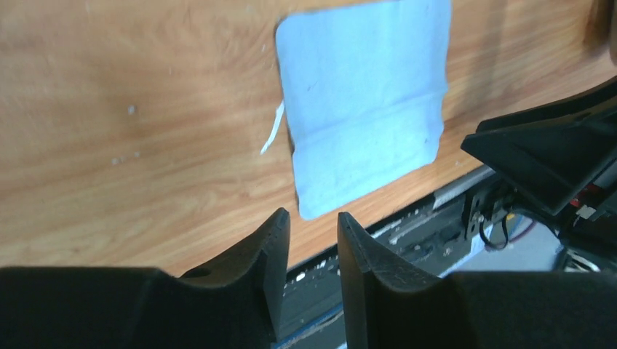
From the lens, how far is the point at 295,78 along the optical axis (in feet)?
0.589

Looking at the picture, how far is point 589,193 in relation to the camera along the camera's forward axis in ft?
0.680

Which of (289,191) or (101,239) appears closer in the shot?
(101,239)

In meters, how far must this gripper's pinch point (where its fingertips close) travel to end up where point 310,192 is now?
0.070

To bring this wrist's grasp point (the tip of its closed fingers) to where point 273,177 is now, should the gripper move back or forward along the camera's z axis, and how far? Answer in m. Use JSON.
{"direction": "forward", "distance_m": 0.048}

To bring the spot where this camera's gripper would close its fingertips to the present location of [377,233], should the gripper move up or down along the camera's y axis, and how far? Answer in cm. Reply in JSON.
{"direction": "down", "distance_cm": 3.2}

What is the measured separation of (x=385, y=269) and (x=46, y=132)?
14.4 centimetres

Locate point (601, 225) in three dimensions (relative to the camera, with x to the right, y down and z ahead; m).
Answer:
(0.265, 0.044, 0.286)

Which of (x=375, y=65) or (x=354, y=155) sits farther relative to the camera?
(x=354, y=155)

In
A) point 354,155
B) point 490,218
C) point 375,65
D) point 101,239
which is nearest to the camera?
point 101,239

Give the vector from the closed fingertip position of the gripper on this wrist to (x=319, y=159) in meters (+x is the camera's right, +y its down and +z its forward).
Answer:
(0.004, -0.031, 0.062)

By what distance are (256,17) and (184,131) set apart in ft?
0.222

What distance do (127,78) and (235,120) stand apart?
0.174ft

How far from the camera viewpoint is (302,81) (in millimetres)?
183

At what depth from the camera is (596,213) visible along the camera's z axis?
0.201 metres

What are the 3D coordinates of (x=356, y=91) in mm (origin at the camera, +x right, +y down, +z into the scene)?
(28, -56, 207)

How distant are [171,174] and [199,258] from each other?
59 mm

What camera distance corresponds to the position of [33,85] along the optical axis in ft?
0.396

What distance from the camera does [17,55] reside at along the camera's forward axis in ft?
0.379

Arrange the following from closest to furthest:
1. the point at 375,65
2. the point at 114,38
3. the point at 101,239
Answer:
the point at 114,38 → the point at 101,239 → the point at 375,65

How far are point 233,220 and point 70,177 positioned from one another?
8.5 cm

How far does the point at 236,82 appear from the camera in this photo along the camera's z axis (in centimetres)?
16.2

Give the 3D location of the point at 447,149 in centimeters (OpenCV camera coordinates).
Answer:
(12.3, -2.6, 28.9)

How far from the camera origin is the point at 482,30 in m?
0.251

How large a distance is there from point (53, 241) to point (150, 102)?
79mm

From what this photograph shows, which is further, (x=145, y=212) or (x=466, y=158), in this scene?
(x=466, y=158)

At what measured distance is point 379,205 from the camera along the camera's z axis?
266 millimetres
